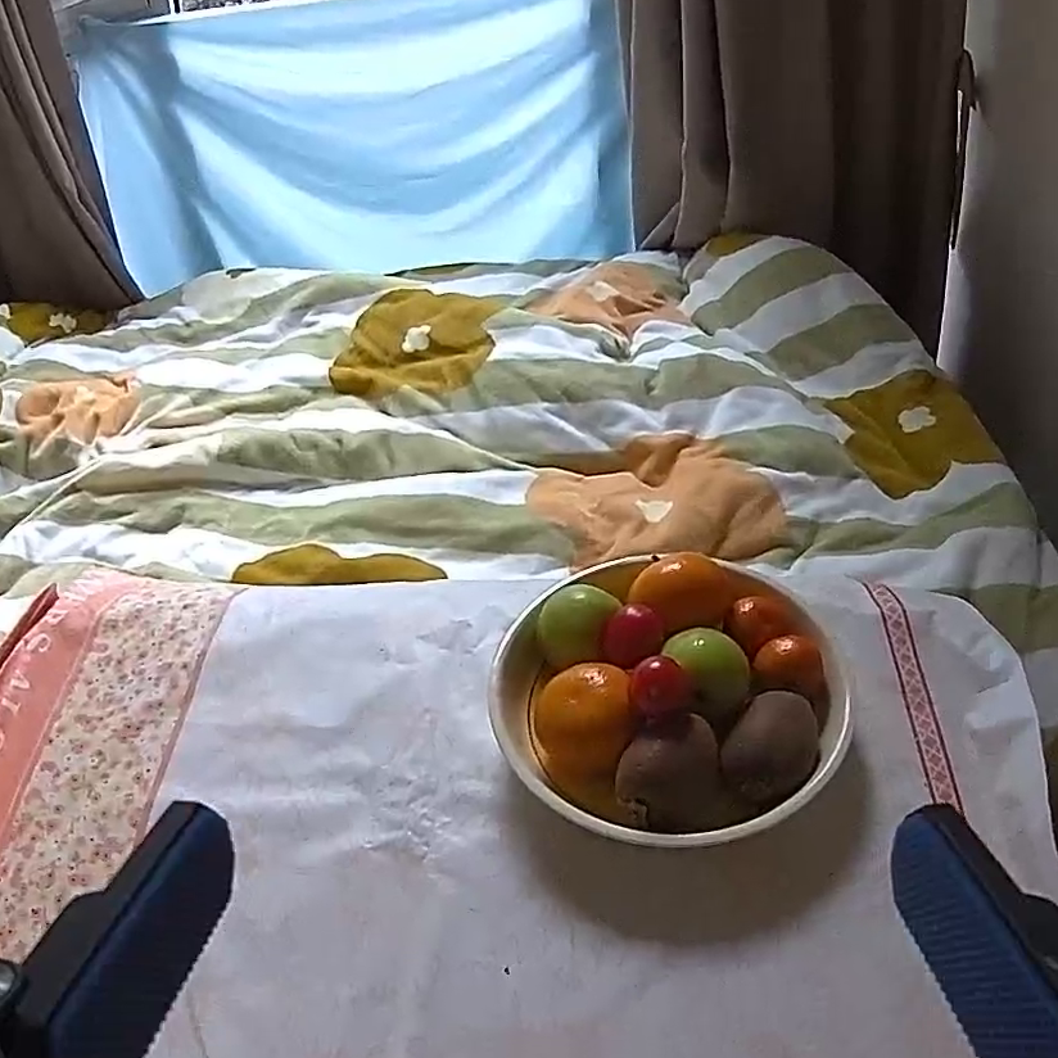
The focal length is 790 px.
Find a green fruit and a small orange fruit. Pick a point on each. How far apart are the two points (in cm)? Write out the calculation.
Green fruit: pixel (715, 664), depth ≈ 40.1 cm
Small orange fruit: pixel (686, 588), depth ≈ 43.8 cm
Gap across the image ≈ 4.0 cm
Depth gap = 43.8 − 40.1 = 3.7 cm
Distance = √(gap across the image² + depth gap²) = √(4.0² + 3.7²) = 5.4 cm
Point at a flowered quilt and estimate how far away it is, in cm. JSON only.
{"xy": [736, 403], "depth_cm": 92.8}
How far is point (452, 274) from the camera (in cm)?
134.1
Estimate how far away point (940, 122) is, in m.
1.096
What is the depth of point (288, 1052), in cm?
31.1
